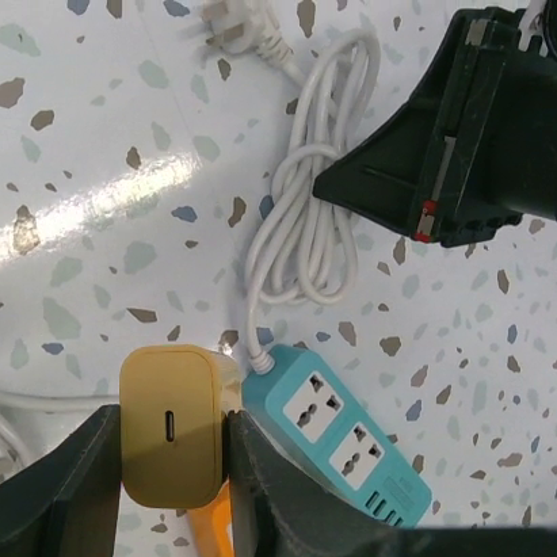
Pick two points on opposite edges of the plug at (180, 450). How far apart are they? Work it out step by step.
True span ~ 4.2 cm
Edge pixels: (180, 346), (180, 507)
Apparent span = 507 - 346 = 161 px
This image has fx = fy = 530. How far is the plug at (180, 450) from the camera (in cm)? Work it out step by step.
Depth = focal length * true span / apparent span = 530 * 4.2 / 161 = 13.8 cm
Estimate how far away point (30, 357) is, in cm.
28.2
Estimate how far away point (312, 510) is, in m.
0.08
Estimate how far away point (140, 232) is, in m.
0.30
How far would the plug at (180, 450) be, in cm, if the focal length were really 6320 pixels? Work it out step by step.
Depth = focal length * true span / apparent span = 6320 * 4.2 / 161 = 164.9 cm
